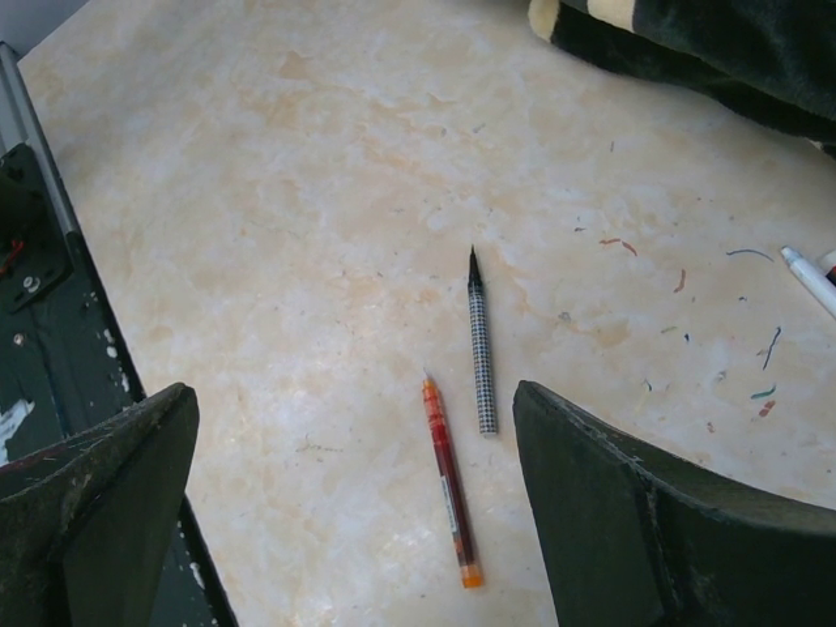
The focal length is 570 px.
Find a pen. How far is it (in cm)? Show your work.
Location: (442, 443)
Edges: (427, 376), (474, 587)
Size in the image = √((474 − 427)² + (587 − 376)²) = 216 px
Real size ≈ 11.7 cm
Distance = focal length × real size / size in the image = 570 × 11.7 / 216 = 30.9 cm
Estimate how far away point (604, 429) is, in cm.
11.2
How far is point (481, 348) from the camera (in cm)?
33.4
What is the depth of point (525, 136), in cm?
38.4
